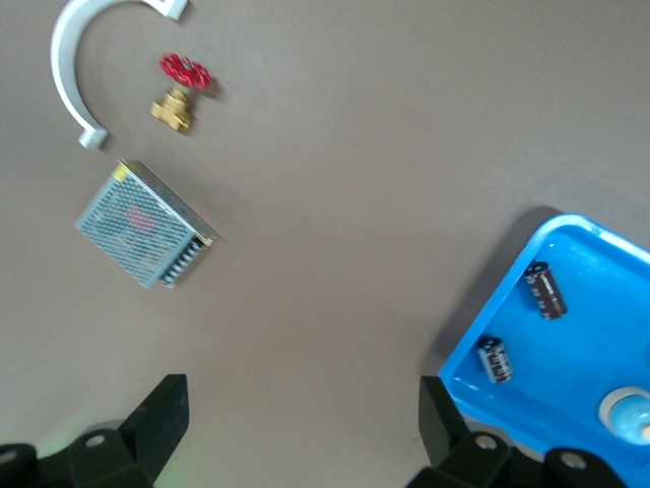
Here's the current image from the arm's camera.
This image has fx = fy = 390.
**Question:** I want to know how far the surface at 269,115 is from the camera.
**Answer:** Roughly 44.3 cm.

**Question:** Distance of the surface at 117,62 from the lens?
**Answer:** Roughly 44.4 cm.

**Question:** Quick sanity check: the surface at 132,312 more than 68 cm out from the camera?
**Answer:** Nope.

